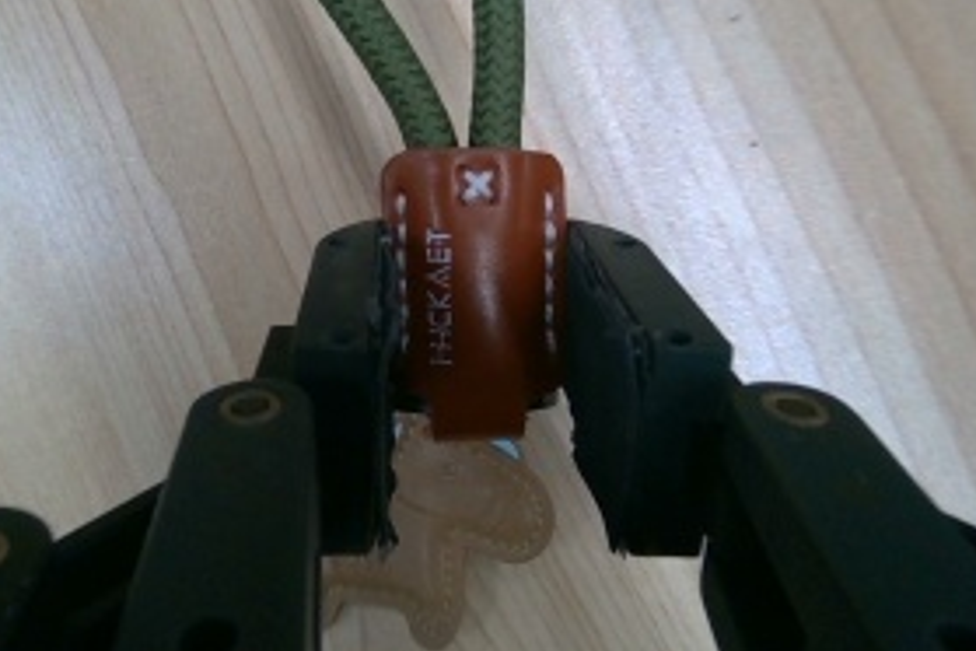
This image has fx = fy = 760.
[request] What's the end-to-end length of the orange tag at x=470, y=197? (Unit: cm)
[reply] ~3 centimeters
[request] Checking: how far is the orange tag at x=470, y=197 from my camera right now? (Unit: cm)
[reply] ~8 centimeters
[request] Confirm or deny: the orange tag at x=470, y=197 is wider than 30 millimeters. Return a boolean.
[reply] false
